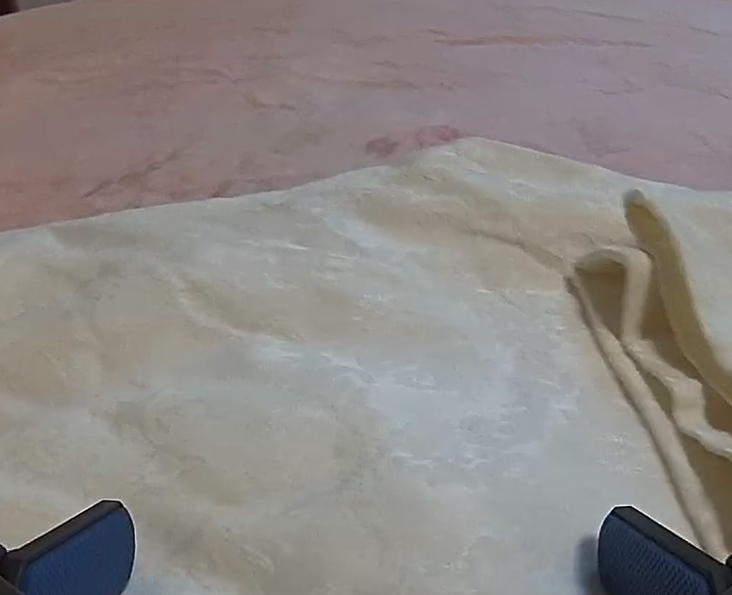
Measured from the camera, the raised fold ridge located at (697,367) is 18.8 centimetres away.
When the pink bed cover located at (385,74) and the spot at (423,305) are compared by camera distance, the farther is the pink bed cover located at (385,74).
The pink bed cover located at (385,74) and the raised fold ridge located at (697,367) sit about 28.7 centimetres from each other.
